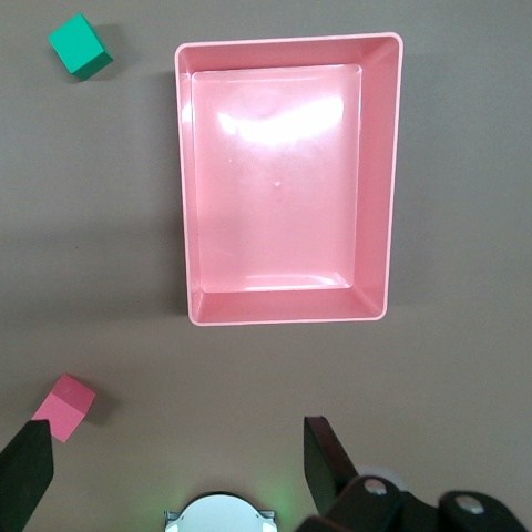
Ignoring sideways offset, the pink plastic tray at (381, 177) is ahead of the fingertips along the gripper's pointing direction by 357 millimeters.
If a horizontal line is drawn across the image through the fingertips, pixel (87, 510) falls below it.
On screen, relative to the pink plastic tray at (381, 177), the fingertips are lower.
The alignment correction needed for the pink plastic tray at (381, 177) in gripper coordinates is 222 millimeters to the right and 126 millimeters up.
